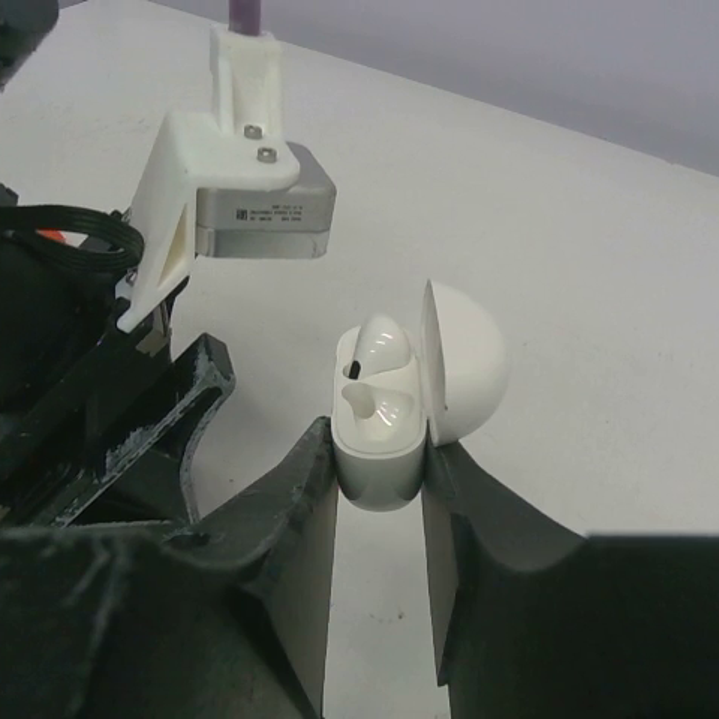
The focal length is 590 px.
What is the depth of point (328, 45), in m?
0.660
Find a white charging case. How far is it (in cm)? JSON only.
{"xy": [447, 393], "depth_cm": 11.2}
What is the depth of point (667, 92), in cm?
52.8
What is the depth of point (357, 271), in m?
0.405
